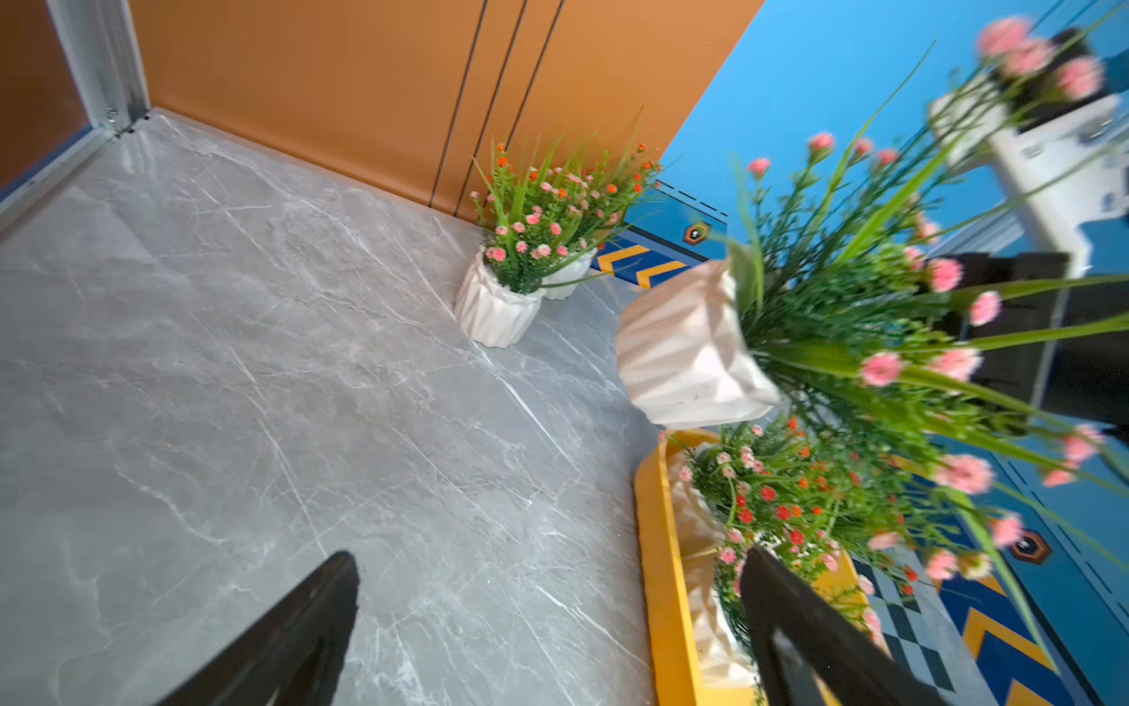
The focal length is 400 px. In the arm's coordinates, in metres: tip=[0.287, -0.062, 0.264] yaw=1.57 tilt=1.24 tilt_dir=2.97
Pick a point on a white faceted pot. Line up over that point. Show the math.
White faceted pot: pixel (495, 315)
Where the gripper would land: (378, 669)
Gap right in the picture ≈ 0.033 m
Gap up in the picture ≈ 0.279 m
Picture right, in the arm's axes = (cos(yaw), sin(yaw)) = (cos(1.57), sin(1.57)) = (0.001, 1.000)
Picture up, in the arm's axes = (-sin(yaw), cos(yaw)) = (-1.000, 0.001)
Move = gap right * picture right + gap up * picture up = 0.033 * (0.001, 1.000) + 0.279 * (-1.000, 0.001) = (-0.279, 0.033) m
New position = tip + move = (0.287, -0.062) + (-0.279, 0.033) = (0.008, -0.029) m
Distance to move = sqrt((-0.279)^2 + 0.033^2) = 0.281 m
Lined up already (within 0.02 m)? 0.281 >= 0.02, so no
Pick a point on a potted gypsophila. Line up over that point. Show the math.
Potted gypsophila: pixel (550, 214)
Where the gripper would land: (378, 669)
Gap right in the picture ≈ 0.042 m
Gap up in the picture ≈ 0.310 m
Picture right, in the arm's axes = (cos(yaw), sin(yaw)) = (cos(1.57), sin(1.57)) = (0.001, 1.000)
Picture up, in the arm's axes = (-sin(yaw), cos(yaw)) = (-1.000, 0.001)
Move = gap right * picture right + gap up * picture up = 0.042 * (0.001, 1.000) + 0.310 * (-1.000, 0.001) = (-0.310, 0.042) m
New position = tip + move = (0.287, -0.062) + (-0.310, 0.042) = (-0.023, -0.020) m
Distance to move = sqrt((-0.310)^2 + 0.042^2) = 0.313 m
Lined up already (within 0.02 m)? 0.313 >= 0.02, so no
